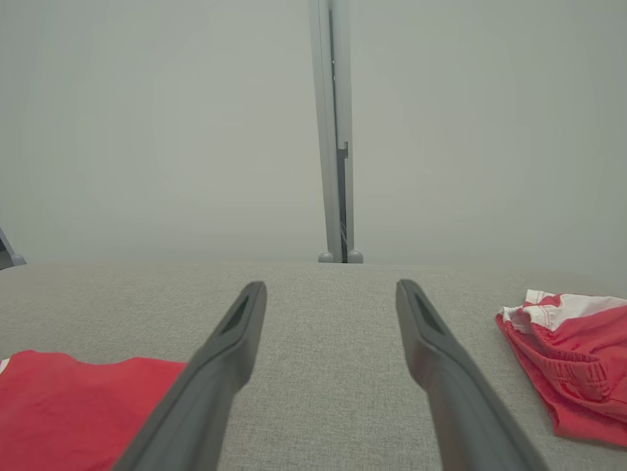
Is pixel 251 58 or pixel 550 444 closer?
pixel 550 444

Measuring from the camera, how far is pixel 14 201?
0.909 metres

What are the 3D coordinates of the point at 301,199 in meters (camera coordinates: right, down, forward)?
(-0.028, -0.084, 0.767)

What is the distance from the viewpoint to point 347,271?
0.469 metres

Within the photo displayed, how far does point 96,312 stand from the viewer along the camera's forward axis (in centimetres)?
41.2

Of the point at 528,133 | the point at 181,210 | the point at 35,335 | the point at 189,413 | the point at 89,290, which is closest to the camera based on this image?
the point at 189,413

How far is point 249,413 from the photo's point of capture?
10.01 inches

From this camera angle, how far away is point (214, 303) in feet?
1.334

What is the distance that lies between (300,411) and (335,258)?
1.879 feet

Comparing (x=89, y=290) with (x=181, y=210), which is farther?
(x=181, y=210)

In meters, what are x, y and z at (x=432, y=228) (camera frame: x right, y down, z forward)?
(0.276, -0.016, 0.737)

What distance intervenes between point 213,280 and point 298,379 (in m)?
0.240

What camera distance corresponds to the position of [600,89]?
0.571 metres

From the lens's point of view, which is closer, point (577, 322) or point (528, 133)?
point (577, 322)

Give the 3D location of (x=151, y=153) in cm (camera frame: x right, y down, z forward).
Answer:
(-38.3, -19.2, 78.9)

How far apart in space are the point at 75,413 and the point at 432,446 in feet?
0.857

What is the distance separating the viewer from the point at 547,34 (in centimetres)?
56.3

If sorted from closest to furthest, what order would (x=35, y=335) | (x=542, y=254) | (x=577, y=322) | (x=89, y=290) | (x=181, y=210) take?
(x=577, y=322) → (x=35, y=335) → (x=89, y=290) → (x=542, y=254) → (x=181, y=210)

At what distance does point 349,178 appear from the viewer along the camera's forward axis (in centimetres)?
73.6

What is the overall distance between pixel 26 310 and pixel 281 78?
587 mm

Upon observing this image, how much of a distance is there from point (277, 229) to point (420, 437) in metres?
0.627

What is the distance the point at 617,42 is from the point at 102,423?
89.0 centimetres

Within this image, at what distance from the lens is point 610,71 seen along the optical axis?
0.559 meters
